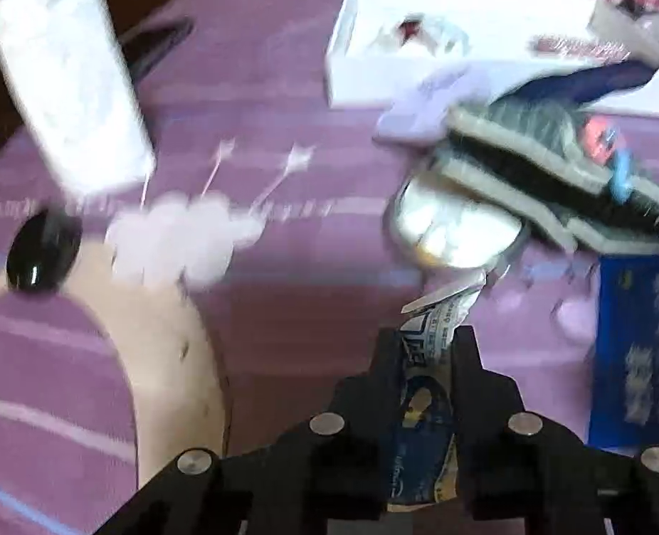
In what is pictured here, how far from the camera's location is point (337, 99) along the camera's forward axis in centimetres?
27.7

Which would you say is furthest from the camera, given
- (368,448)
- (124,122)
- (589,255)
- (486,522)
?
(124,122)

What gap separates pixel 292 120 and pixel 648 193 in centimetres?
21.6

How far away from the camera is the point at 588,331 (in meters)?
0.16

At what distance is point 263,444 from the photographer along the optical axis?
0.15 metres

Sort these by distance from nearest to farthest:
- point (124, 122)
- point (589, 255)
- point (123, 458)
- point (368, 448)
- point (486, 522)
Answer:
1. point (368, 448)
2. point (486, 522)
3. point (123, 458)
4. point (589, 255)
5. point (124, 122)

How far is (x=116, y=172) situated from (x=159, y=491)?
227 mm

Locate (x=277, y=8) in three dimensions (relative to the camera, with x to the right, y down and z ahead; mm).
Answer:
(-73, -293, 438)

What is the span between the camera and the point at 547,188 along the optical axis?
0.517 feet

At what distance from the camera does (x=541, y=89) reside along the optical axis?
6.32 inches

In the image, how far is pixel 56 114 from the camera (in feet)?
0.67

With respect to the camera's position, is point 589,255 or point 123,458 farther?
point 589,255

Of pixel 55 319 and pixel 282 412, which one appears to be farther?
pixel 55 319

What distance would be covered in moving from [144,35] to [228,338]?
1.324 feet

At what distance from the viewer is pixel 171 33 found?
0.40m

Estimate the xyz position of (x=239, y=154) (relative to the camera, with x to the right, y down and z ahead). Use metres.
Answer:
(-0.057, -0.068, 0.258)

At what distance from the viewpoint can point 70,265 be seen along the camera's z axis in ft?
0.70

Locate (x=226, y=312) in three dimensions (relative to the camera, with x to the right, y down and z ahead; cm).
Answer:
(-4.5, 2.0, 18.6)

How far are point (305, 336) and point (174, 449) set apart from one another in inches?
2.79

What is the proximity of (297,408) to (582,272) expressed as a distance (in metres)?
0.14

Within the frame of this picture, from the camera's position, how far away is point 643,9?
40.1 cm

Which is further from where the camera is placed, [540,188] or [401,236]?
[401,236]
